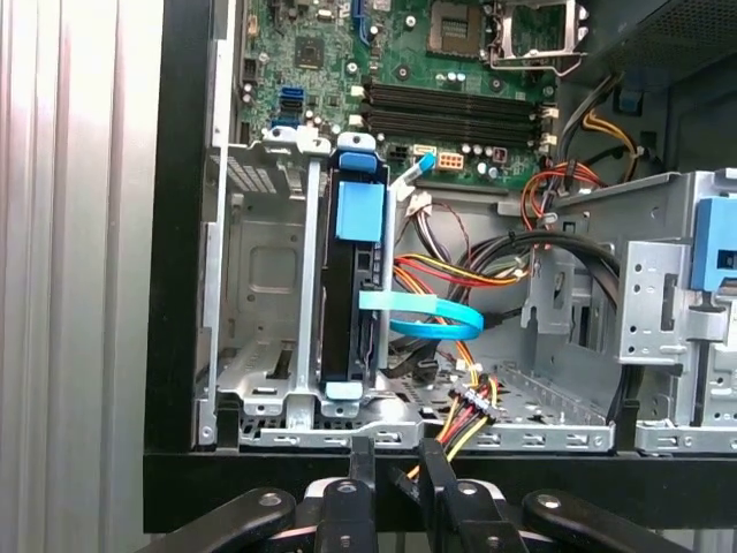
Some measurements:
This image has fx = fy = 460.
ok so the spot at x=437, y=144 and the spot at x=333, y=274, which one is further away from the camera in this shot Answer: spot at x=437, y=144
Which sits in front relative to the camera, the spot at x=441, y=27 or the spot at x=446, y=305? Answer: spot at x=446, y=305
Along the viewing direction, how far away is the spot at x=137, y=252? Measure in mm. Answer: 349
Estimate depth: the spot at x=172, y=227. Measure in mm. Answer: 183
